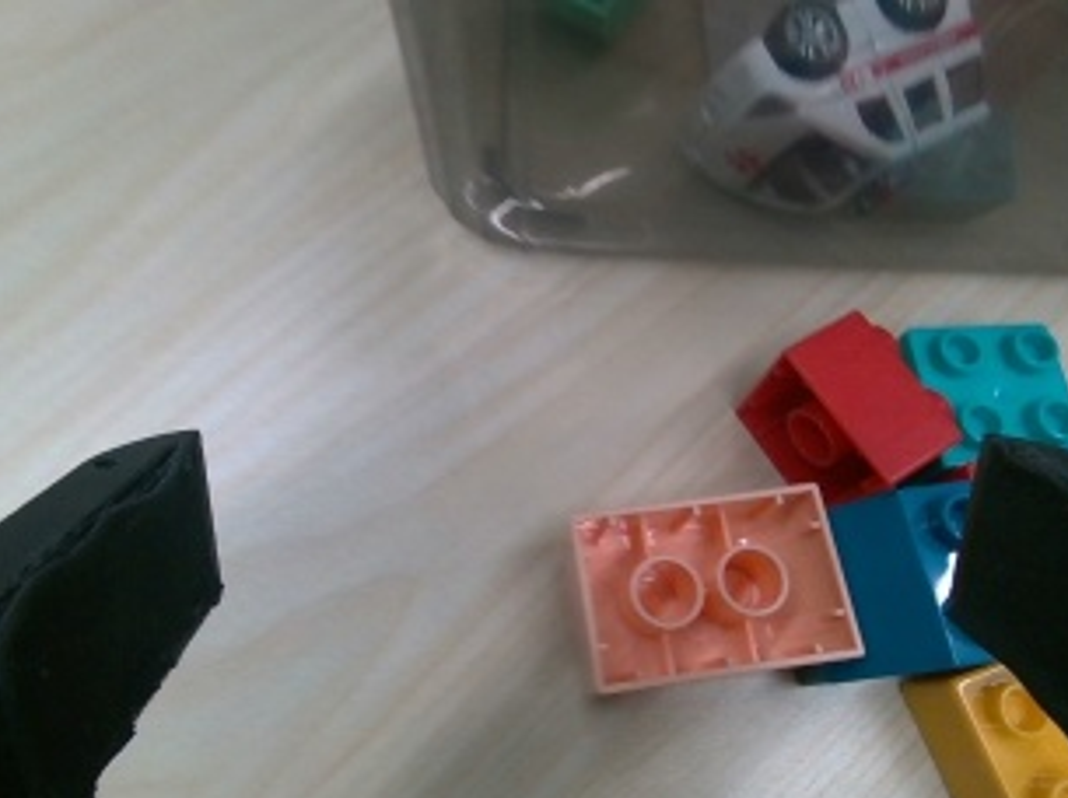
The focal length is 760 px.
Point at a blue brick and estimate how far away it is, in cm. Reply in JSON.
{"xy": [898, 530], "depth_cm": 13.8}
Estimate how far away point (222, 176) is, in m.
0.20
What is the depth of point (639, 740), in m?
0.15
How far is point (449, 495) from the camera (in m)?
0.17
